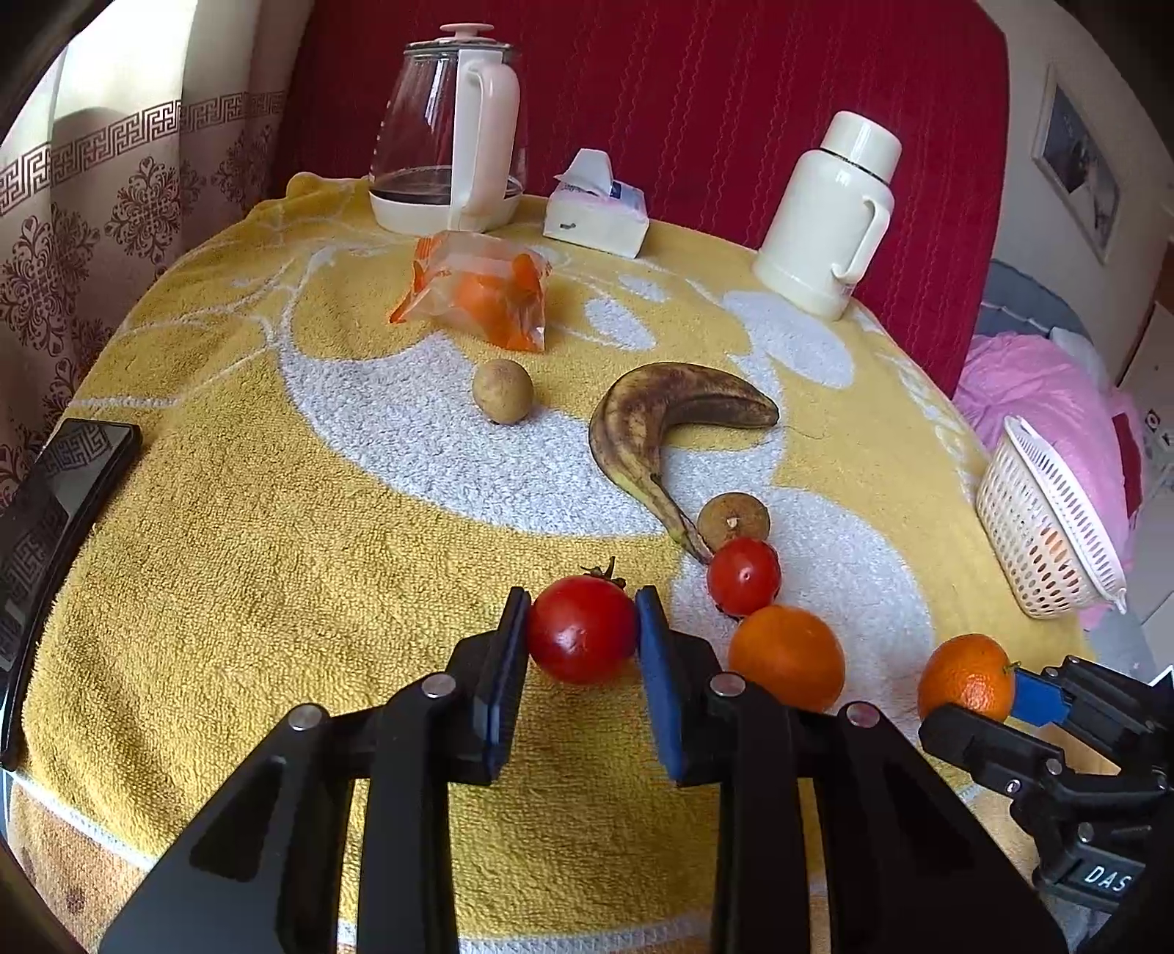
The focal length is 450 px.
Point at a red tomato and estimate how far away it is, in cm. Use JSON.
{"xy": [743, 577], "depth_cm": 14.1}
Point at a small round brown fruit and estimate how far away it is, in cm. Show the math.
Pixel: (503, 389)
Edge pixels: (472, 391), (533, 391)
Size in pixels = 533 - 472 = 61 px
Physical size: about 2.6 cm
Depth = focal length * physical size / size in pixels = 450 * 2.6 / 61 = 19.2 cm
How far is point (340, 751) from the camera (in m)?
0.06
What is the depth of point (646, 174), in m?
0.68
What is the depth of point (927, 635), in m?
0.16
